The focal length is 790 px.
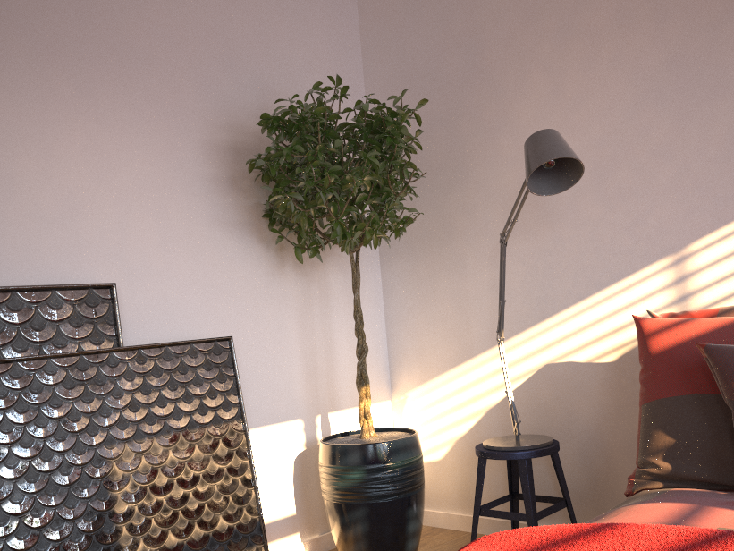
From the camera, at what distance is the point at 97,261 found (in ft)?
9.48

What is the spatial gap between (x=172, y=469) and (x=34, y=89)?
4.57 ft

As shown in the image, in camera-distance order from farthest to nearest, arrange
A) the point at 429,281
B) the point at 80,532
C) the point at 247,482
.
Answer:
the point at 429,281
the point at 247,482
the point at 80,532

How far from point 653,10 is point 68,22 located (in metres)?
2.14

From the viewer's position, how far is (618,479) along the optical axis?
3113mm

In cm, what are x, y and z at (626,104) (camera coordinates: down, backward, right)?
(-66, -308, 100)

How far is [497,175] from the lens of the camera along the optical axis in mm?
3488

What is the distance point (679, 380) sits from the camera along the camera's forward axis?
226cm

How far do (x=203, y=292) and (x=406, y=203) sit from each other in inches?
45.1

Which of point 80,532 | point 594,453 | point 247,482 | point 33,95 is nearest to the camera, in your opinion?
point 80,532

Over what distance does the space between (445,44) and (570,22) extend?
63 cm

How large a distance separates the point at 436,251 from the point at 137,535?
6.05ft

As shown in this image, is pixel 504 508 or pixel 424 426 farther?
pixel 424 426

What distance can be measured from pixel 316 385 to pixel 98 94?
4.97 feet

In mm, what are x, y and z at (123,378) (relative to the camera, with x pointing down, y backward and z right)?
(356, -2721, -836)

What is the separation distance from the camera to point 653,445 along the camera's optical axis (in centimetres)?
222

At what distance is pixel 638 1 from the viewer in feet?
9.97

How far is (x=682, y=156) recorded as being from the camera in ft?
9.61

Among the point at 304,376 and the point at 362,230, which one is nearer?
the point at 362,230

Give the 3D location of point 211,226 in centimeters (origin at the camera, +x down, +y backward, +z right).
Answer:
(-20, -327, -63)

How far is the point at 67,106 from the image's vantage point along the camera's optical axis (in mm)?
2874

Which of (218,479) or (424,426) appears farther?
(424,426)

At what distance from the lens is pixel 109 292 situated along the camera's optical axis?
2819 mm
